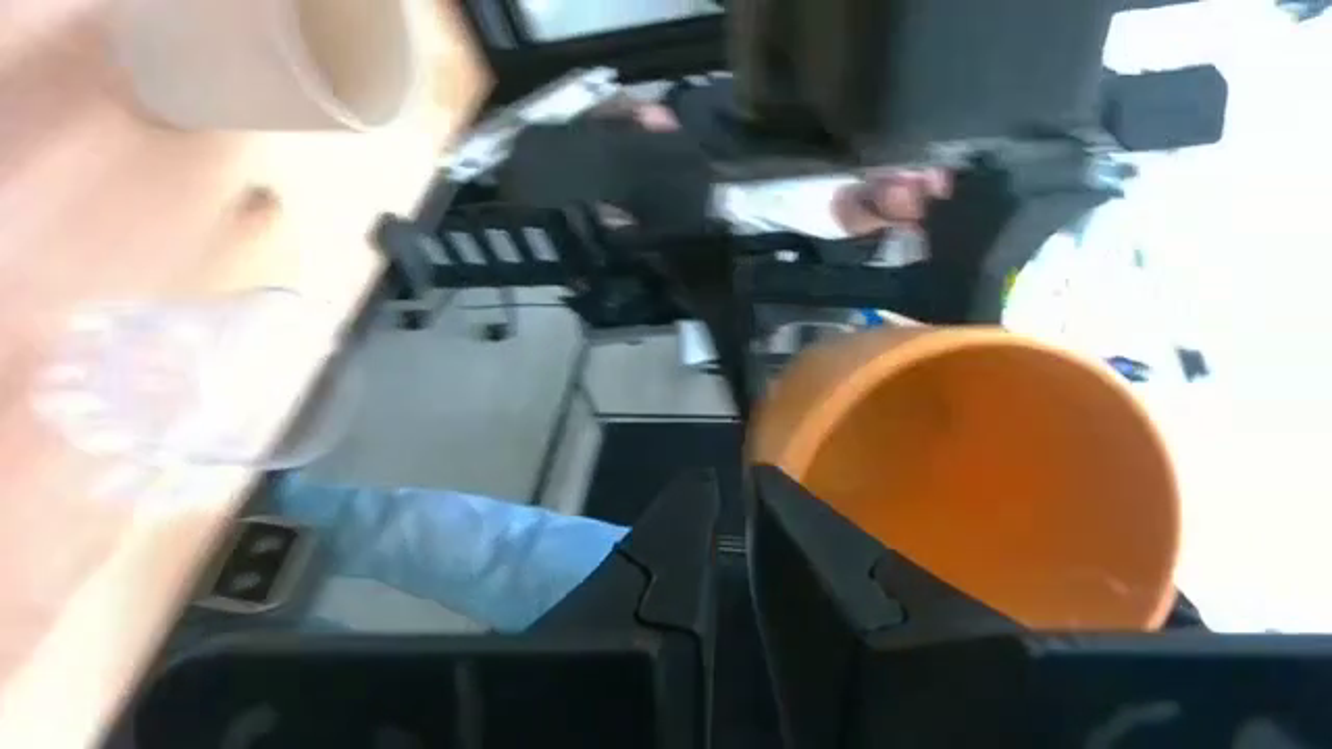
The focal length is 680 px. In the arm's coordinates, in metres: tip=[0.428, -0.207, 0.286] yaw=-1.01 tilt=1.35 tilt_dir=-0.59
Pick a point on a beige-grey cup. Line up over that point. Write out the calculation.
Beige-grey cup: pixel (292, 61)
Where the gripper would land: left of the picture
Gap right in the picture ~ 0.090 m
Gap up in the picture ~ 0.149 m
Picture right, in the arm's axes = (cos(yaw), sin(yaw)) = (cos(-1.01), sin(-1.01)) = (0.532, -0.847)
Picture up, in the arm's axes = (-sin(yaw), cos(yaw)) = (0.847, 0.532)
Move = gap right * picture right + gap up * picture up = 0.090 * (0.532, -0.847) + 0.149 * (0.847, 0.532) = (0.174, 0.003) m
New position = tip + move = (0.428, -0.207) + (0.174, 0.003) = (0.602, -0.204) m
Length of the move = sqrt(0.174**2 + 0.003**2) = 0.174 m
Already lined up (within 0.02 m)? 0.174 >= 0.02, so no
